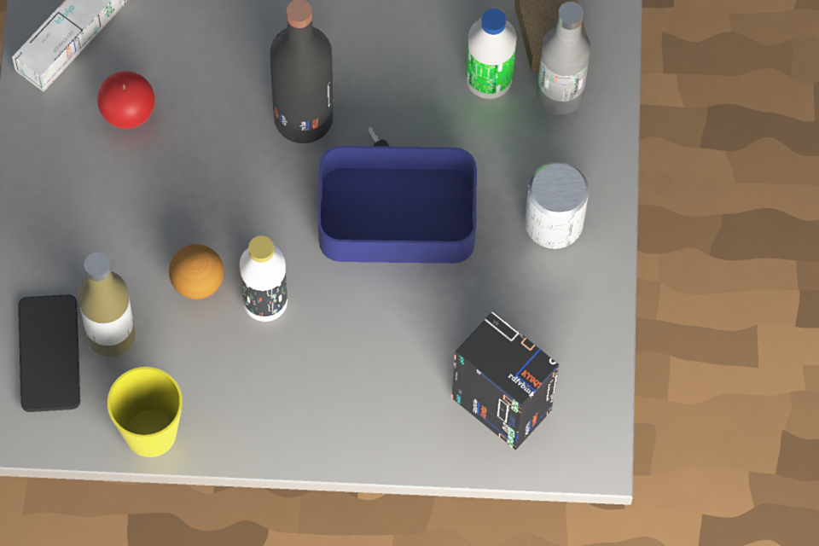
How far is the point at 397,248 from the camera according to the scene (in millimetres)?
4027

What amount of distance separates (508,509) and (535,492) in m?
0.672

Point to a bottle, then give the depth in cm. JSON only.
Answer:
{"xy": [301, 78], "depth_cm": 395.3}

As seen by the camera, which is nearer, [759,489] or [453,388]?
[453,388]

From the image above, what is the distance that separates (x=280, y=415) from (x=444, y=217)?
0.333 m

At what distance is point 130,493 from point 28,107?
72.2cm

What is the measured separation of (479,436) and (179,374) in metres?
0.378

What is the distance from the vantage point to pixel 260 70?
4166 mm

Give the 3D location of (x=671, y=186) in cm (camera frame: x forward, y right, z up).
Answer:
(481.9, 38.9, 12.8)

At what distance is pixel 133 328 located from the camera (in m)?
4.003

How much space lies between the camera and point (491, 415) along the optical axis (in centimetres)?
393.8

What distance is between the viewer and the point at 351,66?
13.681ft

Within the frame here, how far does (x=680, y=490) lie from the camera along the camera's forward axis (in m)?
4.643

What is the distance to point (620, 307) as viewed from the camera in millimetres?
4051

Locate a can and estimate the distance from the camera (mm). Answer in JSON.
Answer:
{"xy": [556, 205], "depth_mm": 3982}

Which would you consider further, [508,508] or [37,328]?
[508,508]

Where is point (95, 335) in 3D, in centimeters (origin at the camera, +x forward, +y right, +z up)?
(395.7, -38.1, -7.6)

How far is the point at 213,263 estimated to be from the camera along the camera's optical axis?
4002 mm
